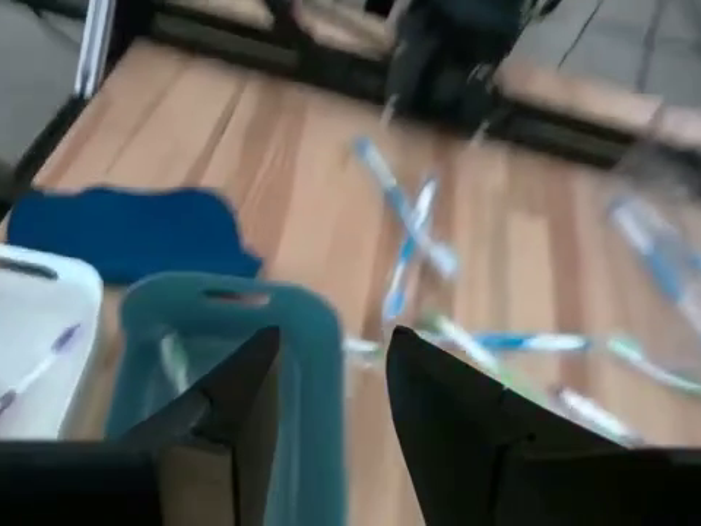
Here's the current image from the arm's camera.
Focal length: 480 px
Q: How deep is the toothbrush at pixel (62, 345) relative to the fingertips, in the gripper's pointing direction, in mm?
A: Around 191 millimeters
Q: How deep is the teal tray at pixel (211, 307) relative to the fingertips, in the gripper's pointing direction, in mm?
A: Around 210 millimeters
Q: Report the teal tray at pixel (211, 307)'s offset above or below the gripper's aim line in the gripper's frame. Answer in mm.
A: Down by 92 millimeters
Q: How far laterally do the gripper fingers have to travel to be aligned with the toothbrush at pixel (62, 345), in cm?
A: Left by 17.0 centimeters
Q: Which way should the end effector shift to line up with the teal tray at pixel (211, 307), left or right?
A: Left
